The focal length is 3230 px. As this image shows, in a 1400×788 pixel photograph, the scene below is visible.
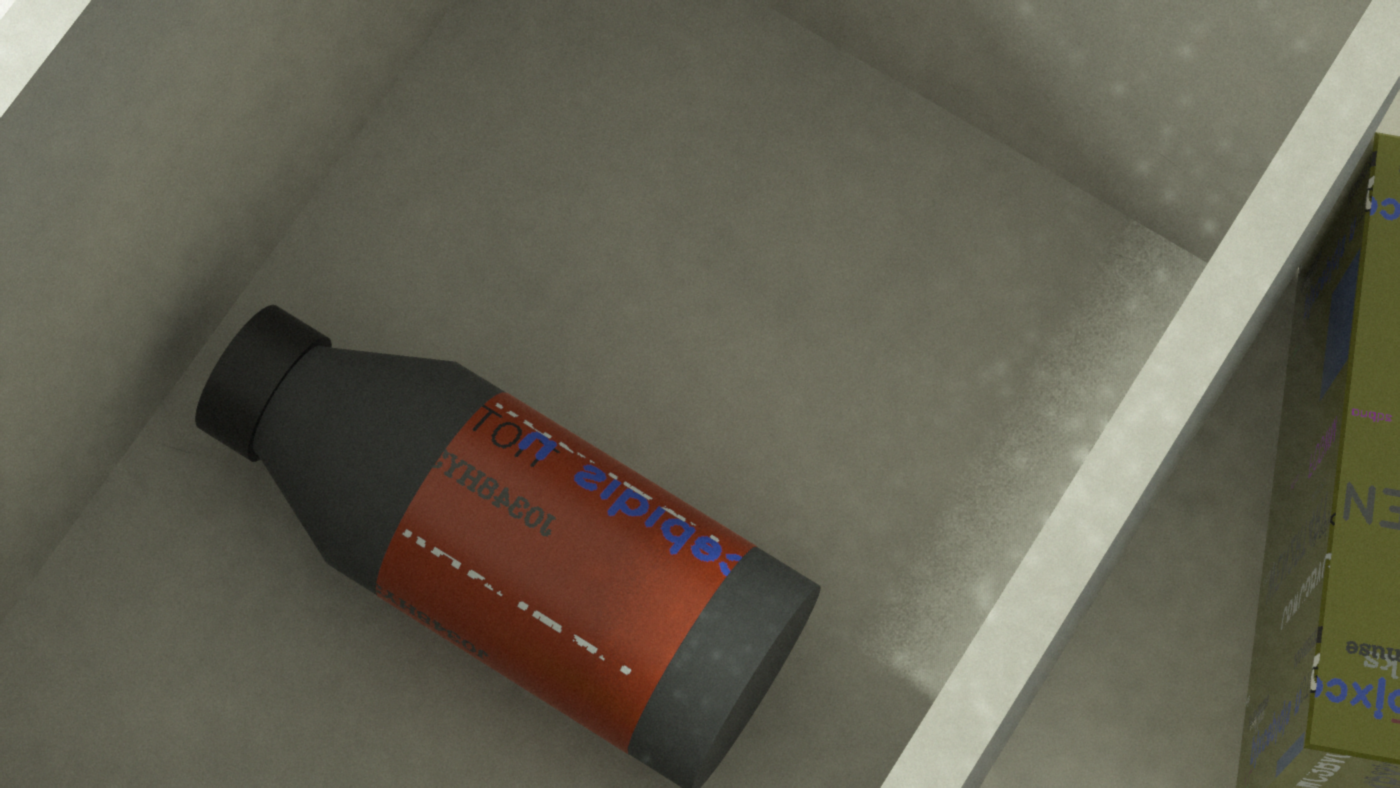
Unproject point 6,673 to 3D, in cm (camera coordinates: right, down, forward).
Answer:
(-14.4, 5.8, 66.9)

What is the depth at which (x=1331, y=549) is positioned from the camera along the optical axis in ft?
2.00

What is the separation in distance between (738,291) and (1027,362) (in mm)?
64

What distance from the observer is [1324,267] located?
67.2 cm

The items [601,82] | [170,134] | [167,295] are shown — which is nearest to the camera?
[170,134]

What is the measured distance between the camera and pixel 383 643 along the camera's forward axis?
673mm

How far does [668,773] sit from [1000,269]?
141 millimetres

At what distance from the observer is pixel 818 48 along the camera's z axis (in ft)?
2.36

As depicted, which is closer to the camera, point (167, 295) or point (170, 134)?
point (170, 134)

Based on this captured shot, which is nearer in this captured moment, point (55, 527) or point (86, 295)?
point (86, 295)

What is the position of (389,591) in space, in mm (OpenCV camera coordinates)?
(-62, 39, 645)

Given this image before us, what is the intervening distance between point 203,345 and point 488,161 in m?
0.07

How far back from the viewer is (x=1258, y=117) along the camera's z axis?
63.5 centimetres

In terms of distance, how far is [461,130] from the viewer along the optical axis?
2.331ft

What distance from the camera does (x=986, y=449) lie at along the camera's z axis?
69.0cm

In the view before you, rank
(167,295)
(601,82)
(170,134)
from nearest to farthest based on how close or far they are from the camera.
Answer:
(170,134), (167,295), (601,82)

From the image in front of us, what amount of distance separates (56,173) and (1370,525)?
0.826 feet

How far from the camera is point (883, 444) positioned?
69.0cm

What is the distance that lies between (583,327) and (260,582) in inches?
3.47

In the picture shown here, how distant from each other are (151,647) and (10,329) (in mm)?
109

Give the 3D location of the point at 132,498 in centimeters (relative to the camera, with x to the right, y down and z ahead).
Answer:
(-12.0, 2.2, 68.2)

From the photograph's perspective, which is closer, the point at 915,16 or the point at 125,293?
the point at 125,293

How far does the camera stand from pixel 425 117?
711 mm
